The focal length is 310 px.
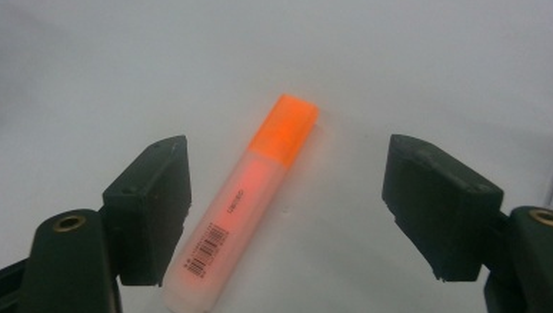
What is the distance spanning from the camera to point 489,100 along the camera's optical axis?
181 mm

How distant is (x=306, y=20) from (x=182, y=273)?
7.21 inches

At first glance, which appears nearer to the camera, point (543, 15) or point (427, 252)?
point (427, 252)

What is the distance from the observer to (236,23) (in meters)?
0.226

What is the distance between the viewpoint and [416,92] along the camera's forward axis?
0.613ft

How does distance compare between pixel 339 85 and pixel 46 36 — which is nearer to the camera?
pixel 339 85

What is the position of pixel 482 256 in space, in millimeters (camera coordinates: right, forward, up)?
(49, 75, -24)

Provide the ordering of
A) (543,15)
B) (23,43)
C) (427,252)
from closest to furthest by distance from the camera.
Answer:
(427,252) < (543,15) < (23,43)

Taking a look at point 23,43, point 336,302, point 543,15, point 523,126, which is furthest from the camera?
point 23,43

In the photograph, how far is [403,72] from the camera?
19.4 cm

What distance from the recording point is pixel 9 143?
19.0 centimetres

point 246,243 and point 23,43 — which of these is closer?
point 246,243

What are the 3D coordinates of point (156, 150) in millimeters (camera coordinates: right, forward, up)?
(-35, 89, 2)

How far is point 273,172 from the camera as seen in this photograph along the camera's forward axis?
0.505 feet

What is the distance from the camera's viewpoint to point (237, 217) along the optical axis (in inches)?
5.64

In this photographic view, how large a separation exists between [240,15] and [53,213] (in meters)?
0.179

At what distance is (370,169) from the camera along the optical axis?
0.543 ft

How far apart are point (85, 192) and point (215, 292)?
3.80 inches

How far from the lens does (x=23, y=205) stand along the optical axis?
0.552 ft

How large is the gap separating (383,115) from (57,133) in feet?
0.658

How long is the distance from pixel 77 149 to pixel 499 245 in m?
0.206

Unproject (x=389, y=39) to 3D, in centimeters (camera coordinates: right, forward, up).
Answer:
(7.4, 20.8, 7.7)

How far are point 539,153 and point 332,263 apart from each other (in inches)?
4.81
